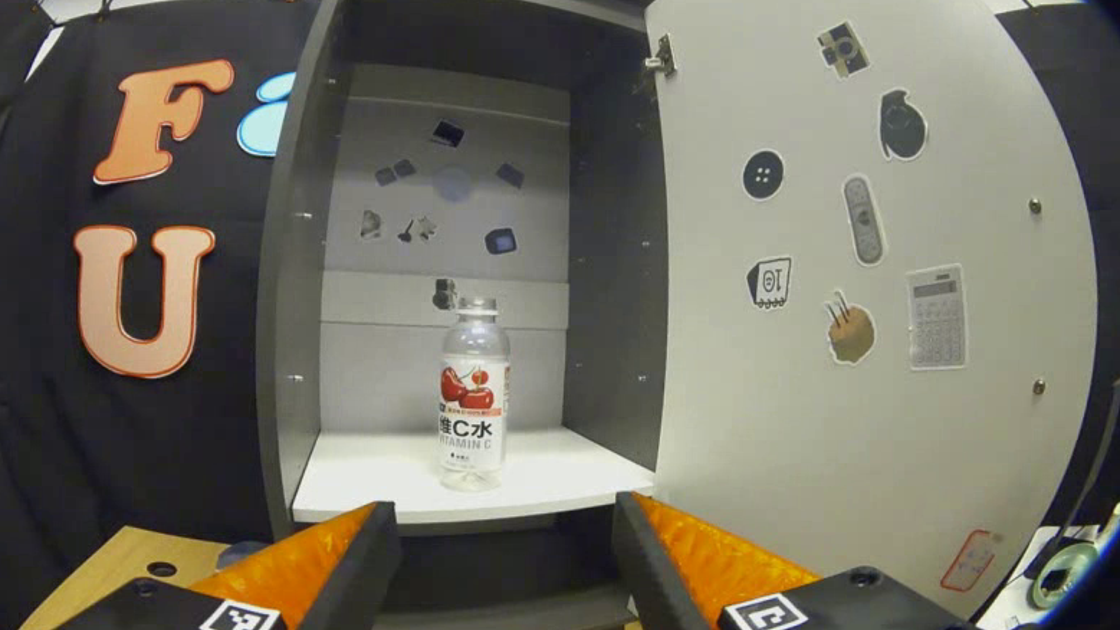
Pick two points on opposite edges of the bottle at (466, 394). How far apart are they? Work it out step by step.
Actual span ≈ 6.4 cm
Edges: (437, 394), (508, 394)
Span in pixels = 508 - 437 = 71 px
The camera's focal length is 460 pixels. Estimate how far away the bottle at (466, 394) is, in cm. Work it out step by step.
Distance from the camera = focal length * actual span / span in pixels = 460 * 6.4 / 71 = 41.5 cm
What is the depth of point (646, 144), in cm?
49.6
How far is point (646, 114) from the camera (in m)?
0.492
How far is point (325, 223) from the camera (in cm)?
57.6
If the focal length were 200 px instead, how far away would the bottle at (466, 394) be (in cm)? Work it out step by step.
Distance from the camera = focal length * actual span / span in pixels = 200 * 6.4 / 71 = 18.0 cm
